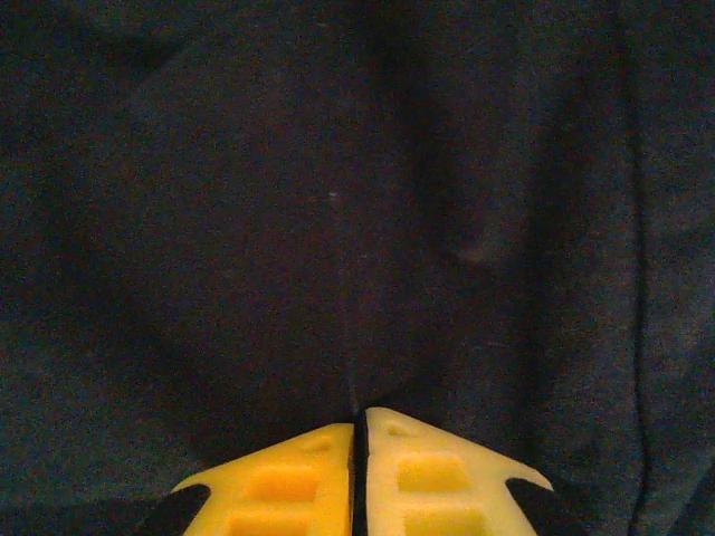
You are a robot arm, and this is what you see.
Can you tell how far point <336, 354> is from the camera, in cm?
9.6 cm
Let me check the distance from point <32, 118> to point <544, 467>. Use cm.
12.9 cm
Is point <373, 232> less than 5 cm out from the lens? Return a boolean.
false
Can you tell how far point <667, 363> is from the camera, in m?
0.096 m
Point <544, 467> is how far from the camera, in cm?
9.6 cm
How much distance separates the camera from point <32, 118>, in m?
0.086 m
